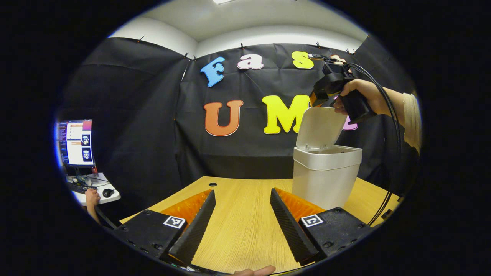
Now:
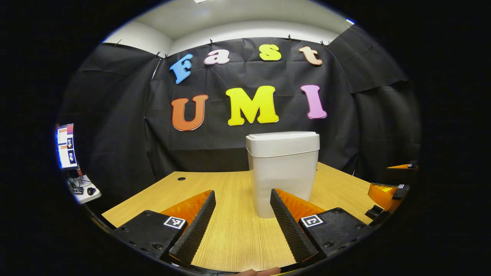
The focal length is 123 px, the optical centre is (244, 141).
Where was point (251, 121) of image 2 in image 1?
[287, 130]
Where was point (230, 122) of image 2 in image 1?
[266, 130]
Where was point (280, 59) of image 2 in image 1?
[312, 68]
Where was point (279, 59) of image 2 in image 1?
[311, 68]
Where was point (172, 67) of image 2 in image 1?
[203, 69]
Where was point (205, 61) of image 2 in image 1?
[239, 65]
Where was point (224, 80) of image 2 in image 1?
[259, 86]
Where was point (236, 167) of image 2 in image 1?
[271, 175]
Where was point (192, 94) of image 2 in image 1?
[226, 99]
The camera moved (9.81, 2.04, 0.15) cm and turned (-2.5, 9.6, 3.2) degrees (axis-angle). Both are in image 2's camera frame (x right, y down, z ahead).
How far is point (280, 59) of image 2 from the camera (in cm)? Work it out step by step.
Match in image 1: (312, 68)
Lens distortion: too large to triangulate
Depth by eye: about 74.5 cm
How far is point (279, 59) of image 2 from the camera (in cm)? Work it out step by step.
Match in image 1: (311, 68)
Lens distortion: too large to triangulate
Depth by eye: about 74.5 cm
